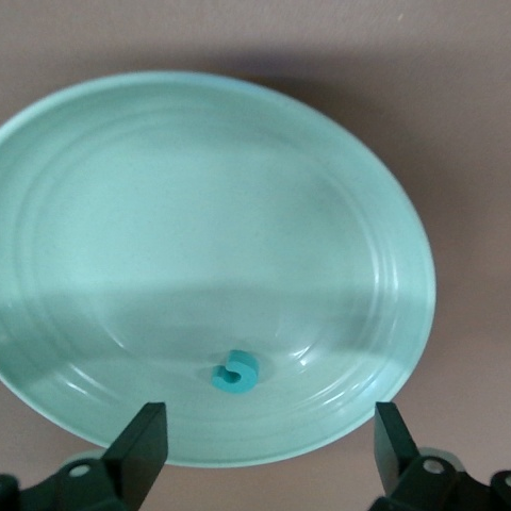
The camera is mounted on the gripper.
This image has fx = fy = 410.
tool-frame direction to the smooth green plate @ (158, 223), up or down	up
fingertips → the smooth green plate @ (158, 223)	9 cm
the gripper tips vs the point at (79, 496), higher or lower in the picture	higher
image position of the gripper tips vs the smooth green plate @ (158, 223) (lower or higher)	lower
